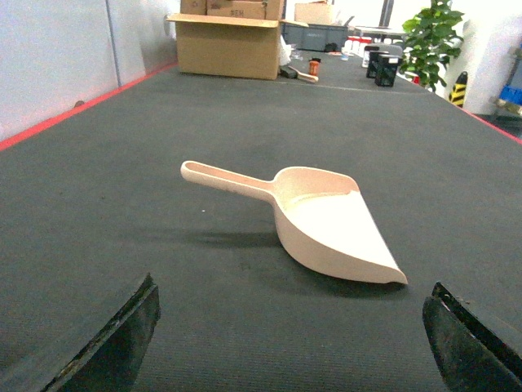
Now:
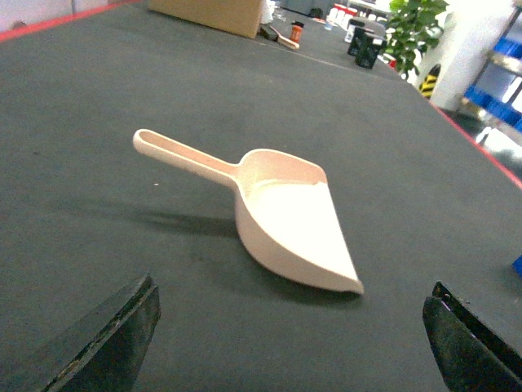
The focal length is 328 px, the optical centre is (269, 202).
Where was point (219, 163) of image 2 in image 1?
[256, 181]
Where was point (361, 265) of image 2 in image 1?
[403, 259]
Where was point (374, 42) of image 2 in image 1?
[390, 61]
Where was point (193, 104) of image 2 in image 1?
[227, 141]
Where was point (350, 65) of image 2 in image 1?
[370, 87]
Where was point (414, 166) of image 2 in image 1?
[448, 166]
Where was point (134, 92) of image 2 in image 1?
[176, 140]
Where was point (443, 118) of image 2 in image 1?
[476, 121]
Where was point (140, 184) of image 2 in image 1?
[190, 212]
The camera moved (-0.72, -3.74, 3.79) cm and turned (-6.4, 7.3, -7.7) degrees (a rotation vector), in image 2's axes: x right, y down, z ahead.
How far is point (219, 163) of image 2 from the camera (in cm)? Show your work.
In image 1: (256, 181)
Lens distortion: small
Without the rotation = (256, 181) rotated by (6.4, -7.3, 7.7) degrees = (219, 139)
Shift in y = 139 - 163 = -24 px
Pixels from centre = 139 - 202 = -63 px
Depth = (focal length · move down - pixels from centre · move ahead) / shift = (328 · (-3.74) - (-63) · 3.79) / (-24) = (-1226.72 - (-238.77)) / (-24) = -987.95 / (-24) = 41.2 cm
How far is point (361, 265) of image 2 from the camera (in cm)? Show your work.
In image 1: (403, 259)
Lens distortion: small
Without the rotation = (403, 259) rotated by (6.4, -7.3, 7.7) degrees = (349, 234)
Shift in y = 234 - 265 = -31 px
Pixels from centre = 234 - 202 = 32 px
Depth = (focal length · move down - pixels from centre · move ahead) / shift = (328 · (-3.74) - 32 · 3.79) / (-31) = (-1226.72 - 121.28) / (-31) = -1348 / (-31) = 43.5 cm
